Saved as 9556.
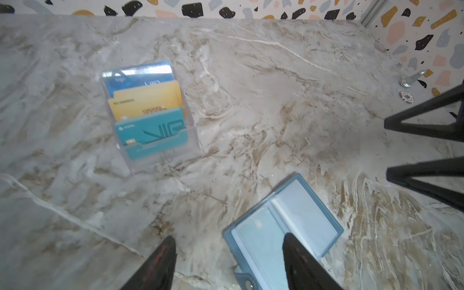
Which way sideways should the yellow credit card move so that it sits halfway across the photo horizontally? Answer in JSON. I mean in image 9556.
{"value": "right"}
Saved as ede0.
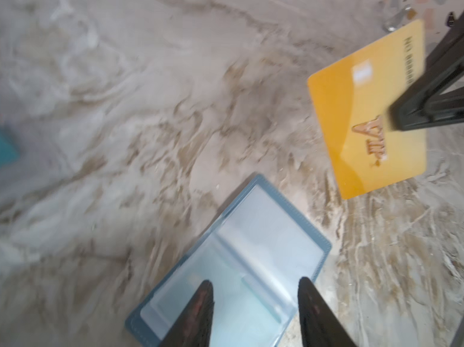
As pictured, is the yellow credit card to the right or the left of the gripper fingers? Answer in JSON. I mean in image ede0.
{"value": "right"}
